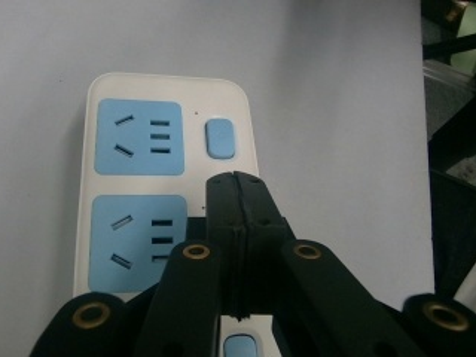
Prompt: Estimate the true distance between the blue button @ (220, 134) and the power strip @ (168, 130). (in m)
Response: 0.022 m

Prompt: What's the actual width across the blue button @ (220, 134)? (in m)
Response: 0.011 m

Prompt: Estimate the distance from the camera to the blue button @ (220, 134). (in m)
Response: 0.135 m

